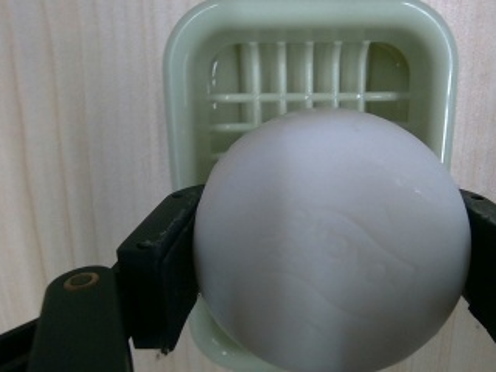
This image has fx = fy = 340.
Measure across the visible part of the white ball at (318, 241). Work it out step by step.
Physical size: about 6.1 cm
Opposite edges: (196, 241), (468, 241)
Size in pixels = 468 - 196 = 272 px
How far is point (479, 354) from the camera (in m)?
0.159
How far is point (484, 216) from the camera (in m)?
0.079
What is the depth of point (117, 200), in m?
0.138
